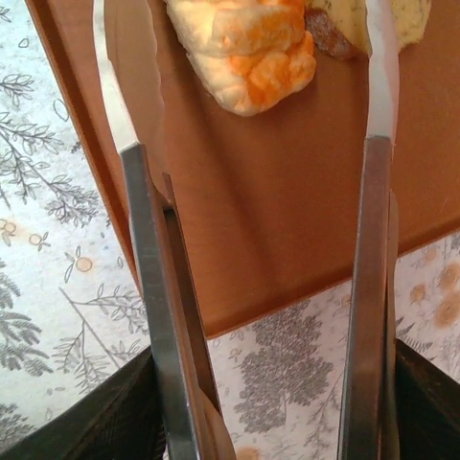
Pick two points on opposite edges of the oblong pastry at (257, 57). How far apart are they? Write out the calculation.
Actual size: about 6.0 cm
Edge pixels: (188, 57), (313, 57)
Size in pixels = 313 - 188 = 125 px
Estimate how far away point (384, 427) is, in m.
0.076
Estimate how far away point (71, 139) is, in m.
0.184
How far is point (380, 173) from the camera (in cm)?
9.0
